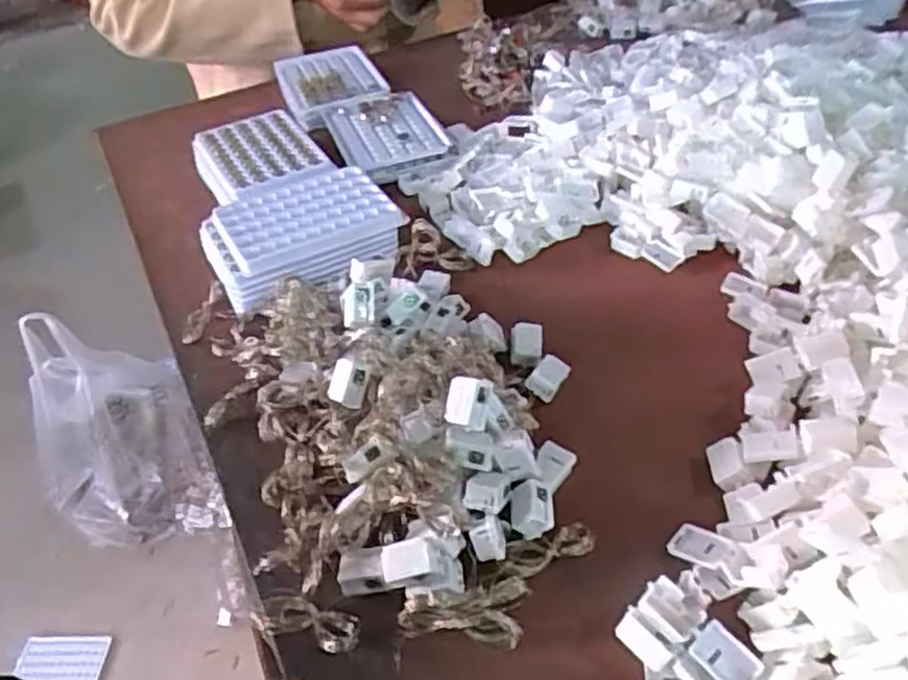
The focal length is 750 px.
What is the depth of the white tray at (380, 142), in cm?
69.0
